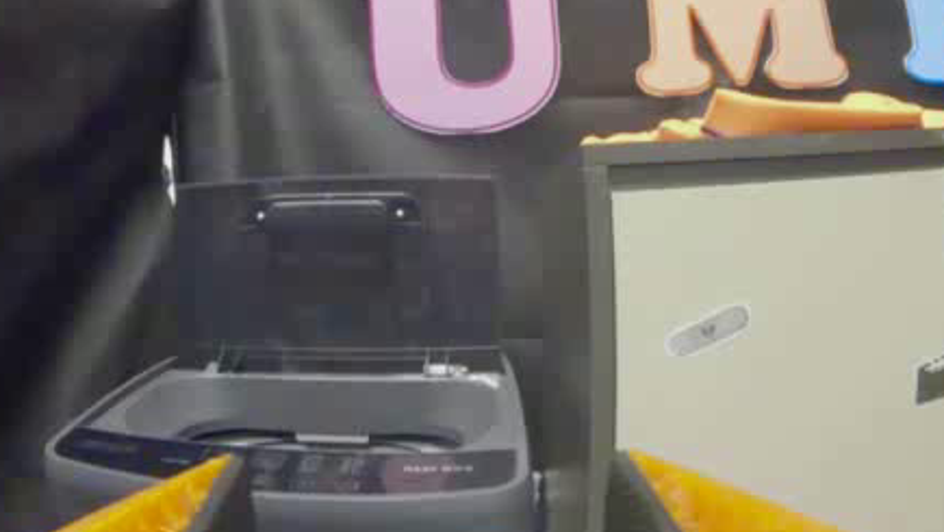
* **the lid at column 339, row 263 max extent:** 337 mm
